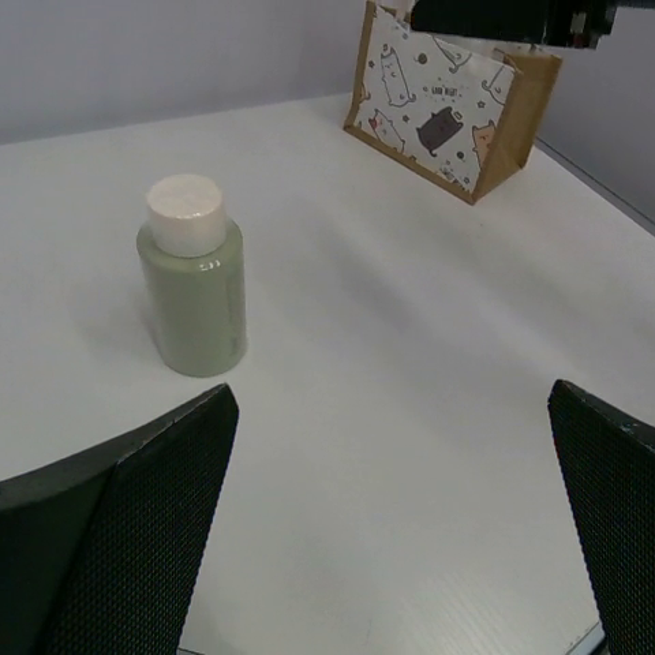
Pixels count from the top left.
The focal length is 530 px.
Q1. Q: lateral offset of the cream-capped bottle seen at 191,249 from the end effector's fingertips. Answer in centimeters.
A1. 12.8 cm left to line up with the cream-capped bottle seen at 191,249.

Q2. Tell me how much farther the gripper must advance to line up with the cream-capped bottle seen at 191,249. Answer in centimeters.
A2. About 17.3 cm, forward only.

